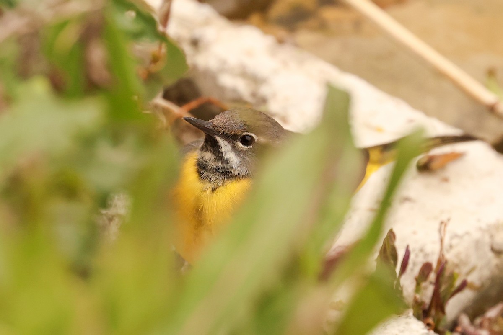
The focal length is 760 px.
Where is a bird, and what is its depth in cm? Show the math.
Location: (237, 168)
Edge pixels: (172, 193), (473, 137)
Size in the image = √((473 − 172)² + (193 − 137)²) = 306 px
Real size ≈ 12.5 cm
Distance from the camera = focal length × real size ÷ size in the image = 760 × 12.5 ÷ 306 = 31.0 cm
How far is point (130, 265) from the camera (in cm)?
14.8
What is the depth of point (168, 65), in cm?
27.4
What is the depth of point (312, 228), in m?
0.150
